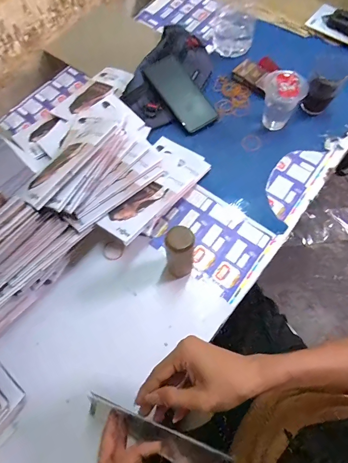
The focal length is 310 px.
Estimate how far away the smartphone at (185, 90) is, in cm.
61.7
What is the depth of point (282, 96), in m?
0.536
